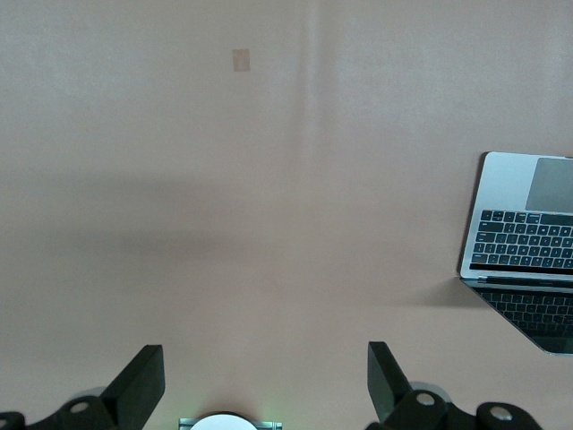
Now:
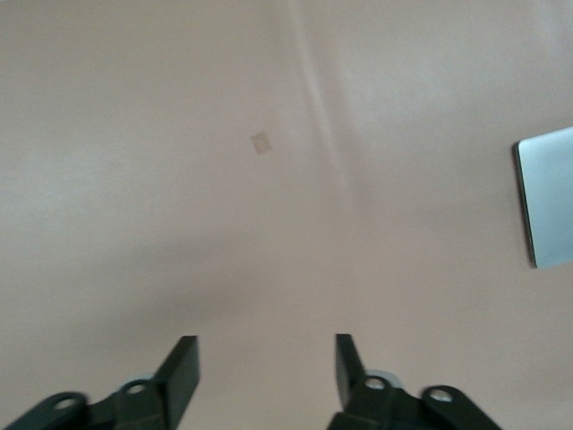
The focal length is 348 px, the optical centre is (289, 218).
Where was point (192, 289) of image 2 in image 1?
[126, 185]
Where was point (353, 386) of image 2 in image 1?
on the gripper
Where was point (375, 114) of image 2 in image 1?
[364, 72]
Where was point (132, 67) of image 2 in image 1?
out of view
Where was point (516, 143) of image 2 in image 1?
[485, 152]
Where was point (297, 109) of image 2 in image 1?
[288, 38]
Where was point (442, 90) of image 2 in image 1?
[437, 72]
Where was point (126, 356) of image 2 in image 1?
[41, 229]
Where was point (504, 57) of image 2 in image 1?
[507, 62]
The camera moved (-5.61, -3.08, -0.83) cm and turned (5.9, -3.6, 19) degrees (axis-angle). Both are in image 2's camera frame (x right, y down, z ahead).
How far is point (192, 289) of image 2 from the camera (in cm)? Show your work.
In image 1: (126, 185)
Lens distortion: small
Without the rotation = (126, 185) rotated by (-5.9, 3.6, -19) degrees = (155, 271)
Parallax in x = 155 - 192 = -37 px
Pixels from centre = 155 - 289 = -134 px
Depth = (focal length * move right - pixels from centre * move ahead) / parallax = (348 * (-5.61) - (-134) * (-0.83)) / (-37) = (-1952.28 - 111.22) / (-37) = -2063.5 / (-37) = 55.8 cm
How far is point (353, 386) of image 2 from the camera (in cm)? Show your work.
In image 1: it moves with the camera, so can't triangulate
Estimated depth ~ 11.7 cm
